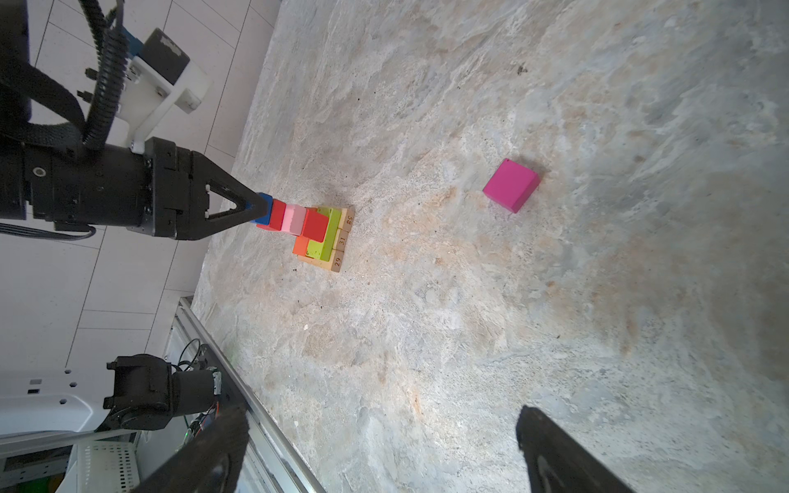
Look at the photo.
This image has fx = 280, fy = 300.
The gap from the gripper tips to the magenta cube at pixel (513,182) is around 19.7 centimetres.
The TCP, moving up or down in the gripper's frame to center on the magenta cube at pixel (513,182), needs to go 4.5 centimetres up.
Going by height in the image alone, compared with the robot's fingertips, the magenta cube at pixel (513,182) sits higher.
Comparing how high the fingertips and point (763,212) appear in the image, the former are lower.
